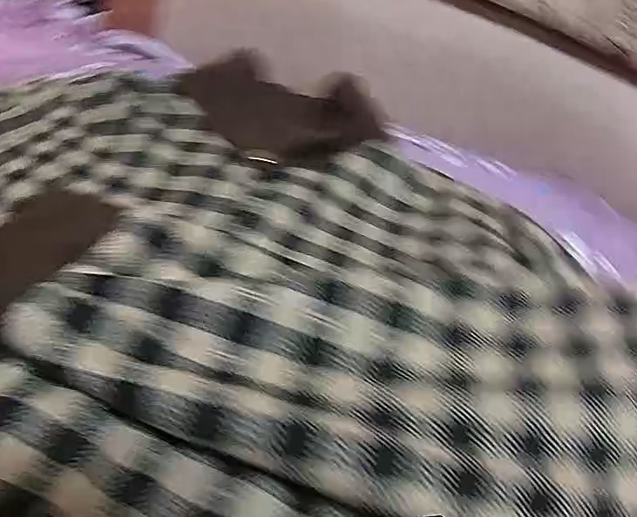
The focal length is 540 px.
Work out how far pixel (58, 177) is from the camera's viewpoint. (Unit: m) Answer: I'd say 0.259 m.
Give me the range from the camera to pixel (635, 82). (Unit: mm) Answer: Roughly 523 mm from the viewpoint.
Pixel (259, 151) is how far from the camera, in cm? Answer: 34.7 cm.
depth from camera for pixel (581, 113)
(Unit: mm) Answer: Its depth is about 537 mm.
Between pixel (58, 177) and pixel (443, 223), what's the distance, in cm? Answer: Roughly 22.5 cm in a straight line.
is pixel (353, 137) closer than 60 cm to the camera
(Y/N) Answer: Y
